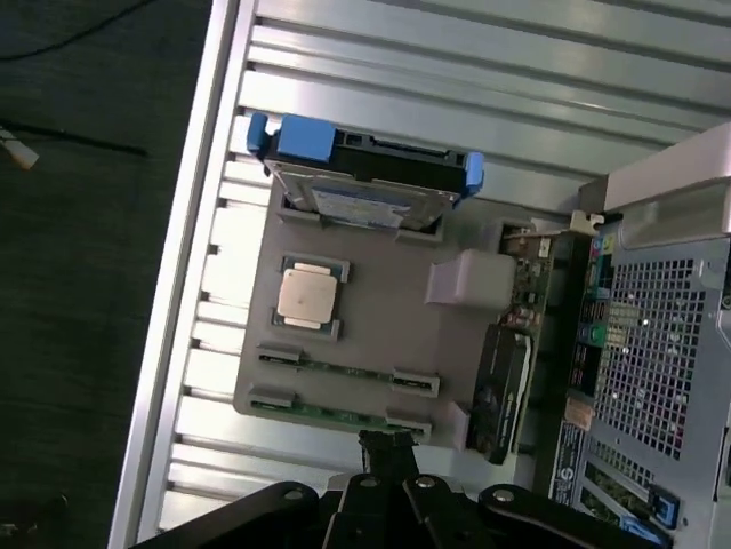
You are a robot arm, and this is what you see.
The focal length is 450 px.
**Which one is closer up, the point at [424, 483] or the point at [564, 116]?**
point at [424, 483]

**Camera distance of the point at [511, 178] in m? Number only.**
0.384

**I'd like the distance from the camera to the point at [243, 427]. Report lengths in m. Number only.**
0.372

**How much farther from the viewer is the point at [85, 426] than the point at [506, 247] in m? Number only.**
0.841

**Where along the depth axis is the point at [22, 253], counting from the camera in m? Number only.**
1.205

